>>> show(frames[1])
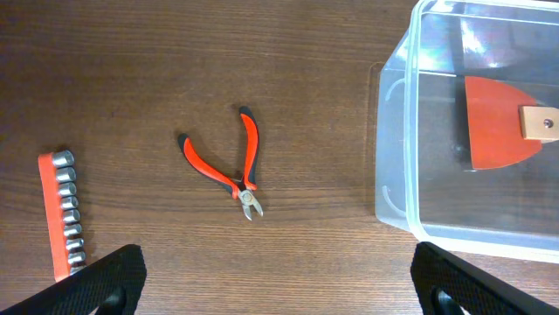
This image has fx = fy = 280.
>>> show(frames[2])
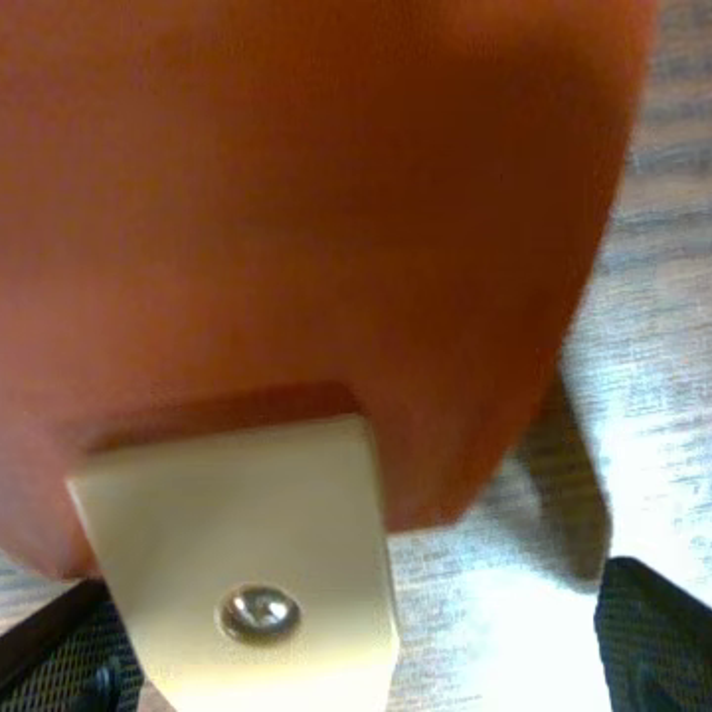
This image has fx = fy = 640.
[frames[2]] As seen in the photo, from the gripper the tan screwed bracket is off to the left.
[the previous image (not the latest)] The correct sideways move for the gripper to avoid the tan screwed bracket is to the left.
